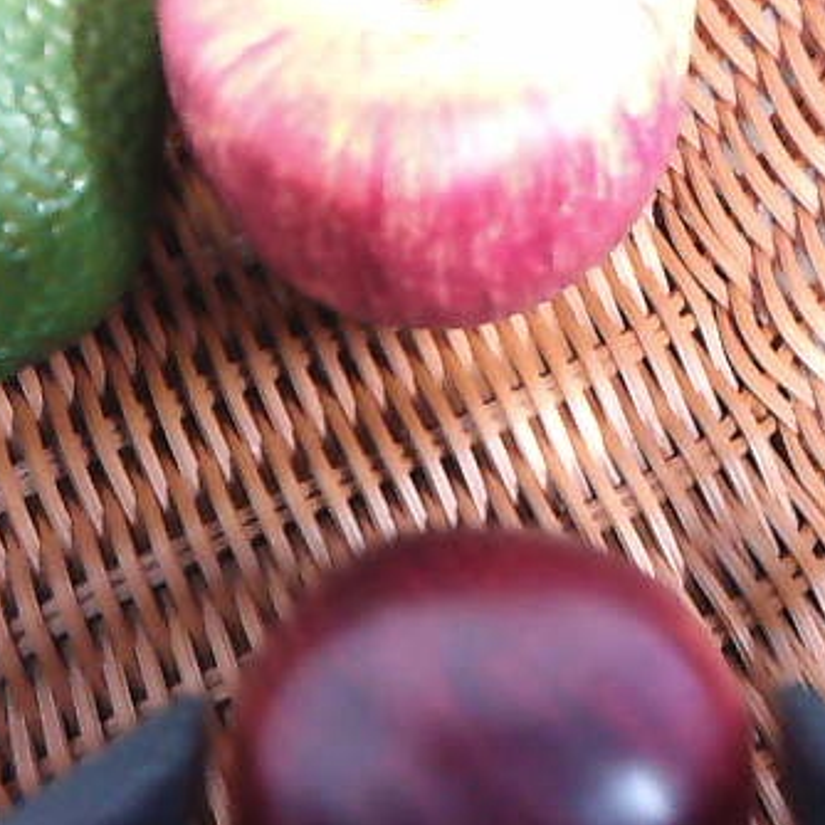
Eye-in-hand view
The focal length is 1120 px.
**Picture a shutter sliding down over the image from the top. Which gets covered first: the plum or the red-and-yellow apple?**
the red-and-yellow apple

**Suppose the wrist-camera picture is spun 180 degrees. Of the red-and-yellow apple or the plum, which ends up closer to the image's top?**
the plum

